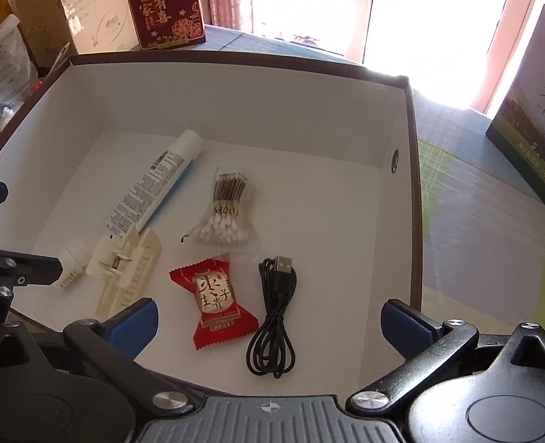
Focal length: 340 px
The distance from the camera to the spot at (499, 25) is 98.4 cm.
The depth of the spot at (0, 385) is 4.8 cm.
The spot at (486, 65) has a depth from the camera of 116.1 cm.
The camera is separated from the spot at (482, 158) by 35.7 cm.
Depth comparison of the spot at (141, 202) and the spot at (59, 357): the farther is the spot at (141, 202).
The camera sees the spot at (361, 59) at a depth of 150.4 cm.
